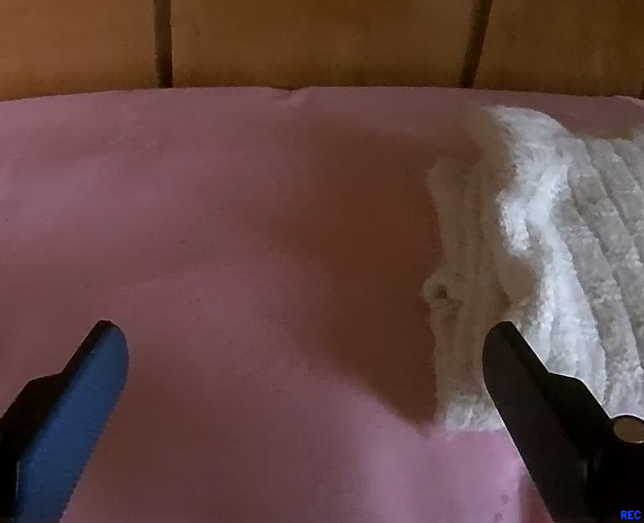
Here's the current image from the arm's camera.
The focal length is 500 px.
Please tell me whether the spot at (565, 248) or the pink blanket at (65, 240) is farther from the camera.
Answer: The pink blanket at (65, 240), it's more distant.
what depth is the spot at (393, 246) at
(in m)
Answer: About 0.337 m from the camera.
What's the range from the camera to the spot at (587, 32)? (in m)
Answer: 0.606 m or so.
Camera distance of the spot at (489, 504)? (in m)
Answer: It's 0.197 m away.
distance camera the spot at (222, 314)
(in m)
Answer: Roughly 0.275 m.
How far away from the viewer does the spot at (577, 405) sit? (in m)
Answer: That's 0.090 m.
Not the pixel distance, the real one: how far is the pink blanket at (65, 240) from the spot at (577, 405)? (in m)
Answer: Just about 0.311 m.
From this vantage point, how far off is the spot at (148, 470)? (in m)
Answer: Looks like 0.199 m.
